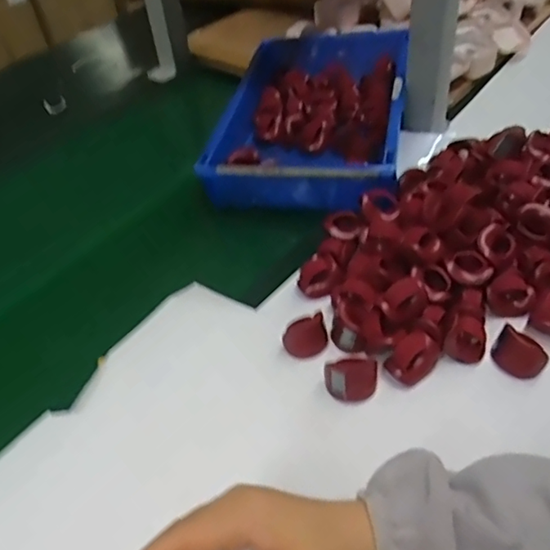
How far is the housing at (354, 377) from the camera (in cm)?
42.5
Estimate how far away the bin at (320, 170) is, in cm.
68.8
